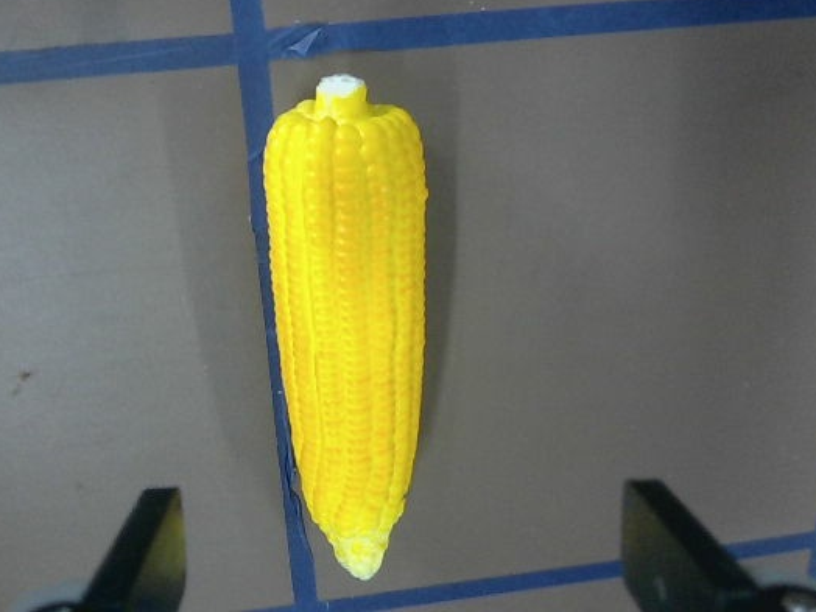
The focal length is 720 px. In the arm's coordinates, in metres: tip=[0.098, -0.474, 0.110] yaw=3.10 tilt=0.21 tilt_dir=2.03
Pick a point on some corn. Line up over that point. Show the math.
Corn: pixel (344, 334)
Where the gripper would land: (362, 369)
Gap right in the picture: about -0.006 m
Gap up in the picture: about 0.013 m
Picture right, in the arm's axes = (cos(yaw), sin(yaw)) = (cos(3.10), sin(3.10)) = (-0.999, 0.042)
Picture up, in the arm's axes = (-sin(yaw), cos(yaw)) = (-0.042, -0.999)
Move = gap right * picture right + gap up * picture up = -0.006 * (-0.999, 0.042) + 0.013 * (-0.042, -0.999) = (0.005, -0.013) m
Goal = tip + move = (0.098, -0.474) + (0.005, -0.013) = (0.103, -0.487) m
Length of the move = sqrt(0.005^2 + (-0.013)^2) = 0.014 m
Lined up before moving (within 0.02 m)? 0.014 < 0.02, so yes
